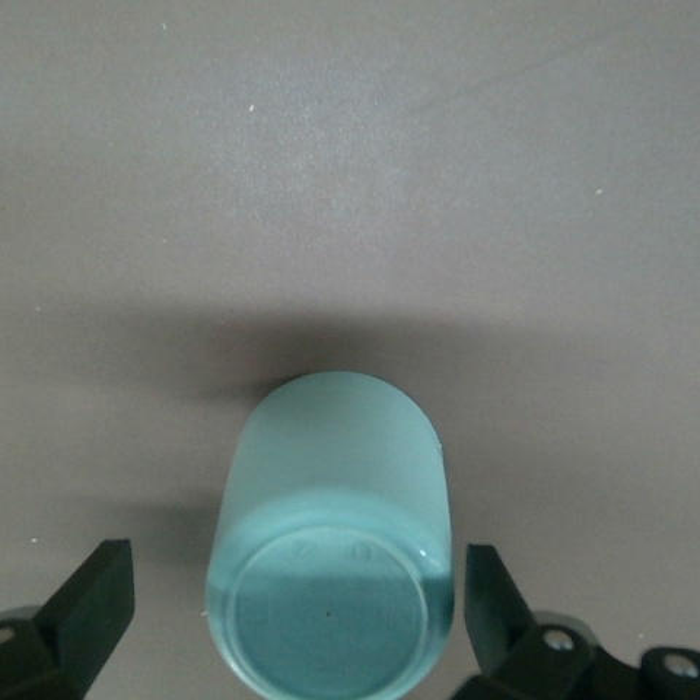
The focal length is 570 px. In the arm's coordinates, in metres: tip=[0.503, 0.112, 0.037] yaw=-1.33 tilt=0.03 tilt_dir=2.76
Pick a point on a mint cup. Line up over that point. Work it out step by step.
Mint cup: at (331, 549)
Spot straight below the gripper: (304, 557)
Gap right in the picture ~ 0.010 m
Gap up in the picture ~ 0.024 m
Picture right, in the arm's axes = (cos(yaw), sin(yaw)) = (cos(-1.33), sin(-1.33)) = (0.238, -0.971)
Picture up, in the arm's axes = (-sin(yaw), cos(yaw)) = (0.971, 0.238)
Move = gap right * picture right + gap up * picture up = 0.010 * (0.238, -0.971) + 0.024 * (0.971, 0.238) = (0.026, -0.004) m
Target = tip + move = (0.503, 0.112) + (0.026, -0.004) = (0.529, 0.108) m
Distance to move = sqrt(0.026**2 + (-0.004)**2) = 0.026 m
Lined up before moving (within 0.02 m)? 0.026 >= 0.02, so no
